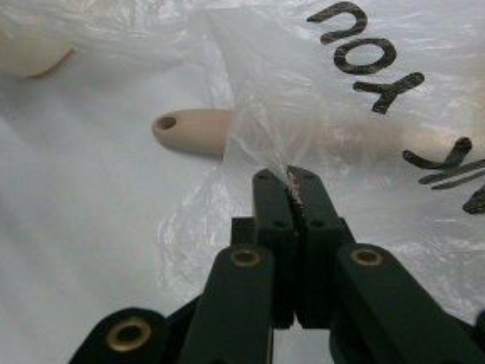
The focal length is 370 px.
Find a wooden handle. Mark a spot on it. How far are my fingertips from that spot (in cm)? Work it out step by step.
Where the fingertips would meet: at (278, 183), depth ≈ 11.2 cm
Wooden handle: at (188, 130), depth ≈ 19.4 cm
Ahead = object depth - fingertip depth = 19.4 - 11.2 = 8.2 cm
Right of the fingertips ≈ -4.1 cm
Down from the fingertips ≈ -2.4 cm
Straight-line distance = √(ahead² + right² + down²) = √(8.2² + (-4.1)² + (-2.4)²) = 9.5 cm
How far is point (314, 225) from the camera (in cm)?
8.0
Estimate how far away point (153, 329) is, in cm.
5.6
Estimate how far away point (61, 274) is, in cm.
18.7
